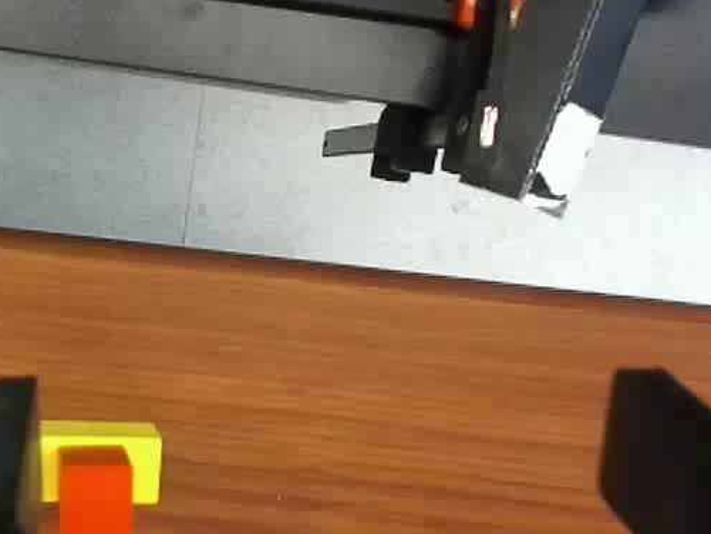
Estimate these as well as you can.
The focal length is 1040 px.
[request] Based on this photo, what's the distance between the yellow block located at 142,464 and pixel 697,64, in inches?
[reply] 14.8
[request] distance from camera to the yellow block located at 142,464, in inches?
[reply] 17.2
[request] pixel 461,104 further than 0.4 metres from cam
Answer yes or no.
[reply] Yes.
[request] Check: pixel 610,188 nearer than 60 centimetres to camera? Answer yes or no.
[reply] No.
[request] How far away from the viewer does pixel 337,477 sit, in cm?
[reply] 50.1
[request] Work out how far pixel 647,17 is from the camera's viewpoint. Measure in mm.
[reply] 604
